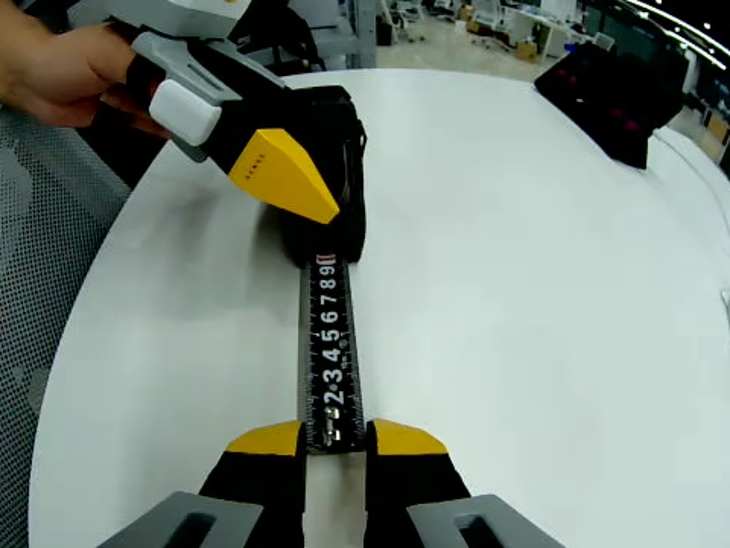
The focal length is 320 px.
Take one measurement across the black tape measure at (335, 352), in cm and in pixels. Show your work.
True size ≈ 2.1 cm
Opposite edges: (306, 356), (355, 351)
Size in the image = sqrt((355 - 306)^2 + (356 - 351)^2) = 49 px
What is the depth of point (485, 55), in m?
2.663
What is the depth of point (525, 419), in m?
0.123
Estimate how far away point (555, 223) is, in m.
0.205
